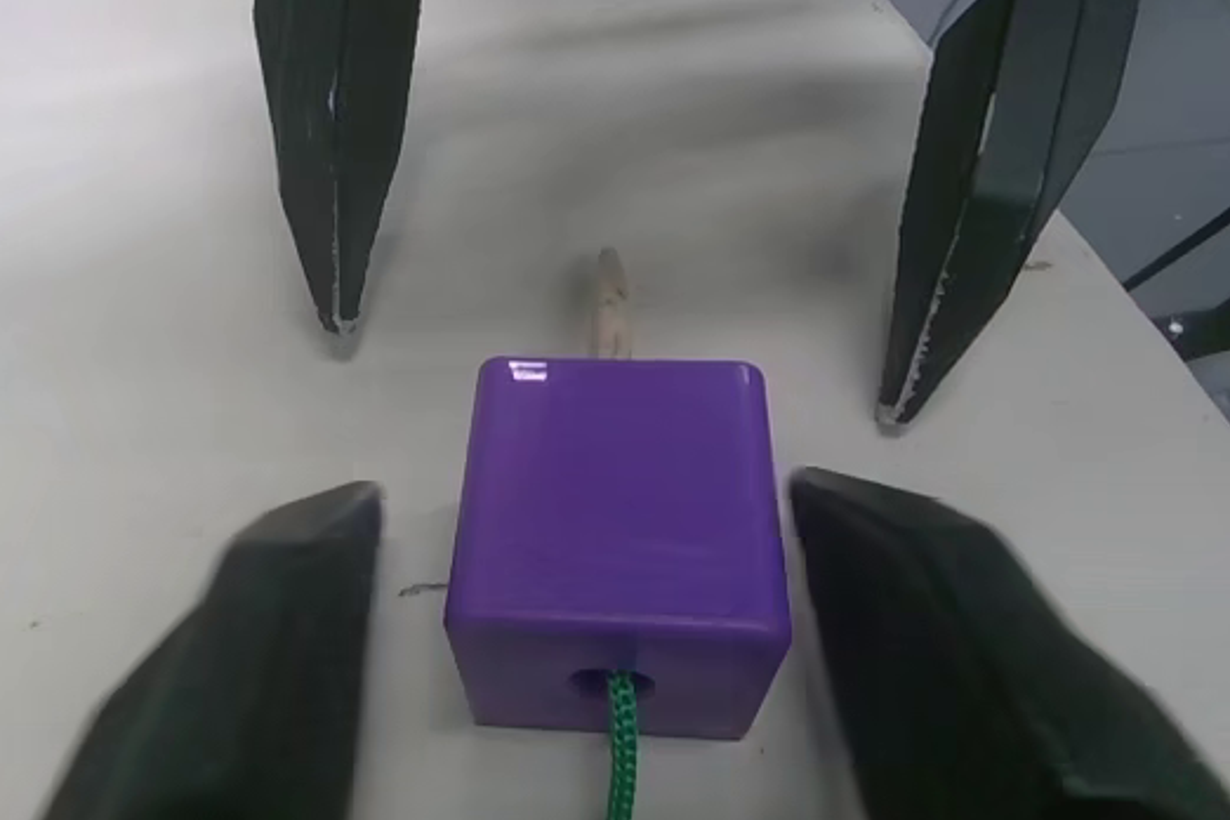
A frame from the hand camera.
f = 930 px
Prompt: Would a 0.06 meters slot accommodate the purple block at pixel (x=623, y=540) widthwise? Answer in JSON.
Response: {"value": true}

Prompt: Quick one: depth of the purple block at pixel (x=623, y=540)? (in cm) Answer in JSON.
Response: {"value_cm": 8.0}

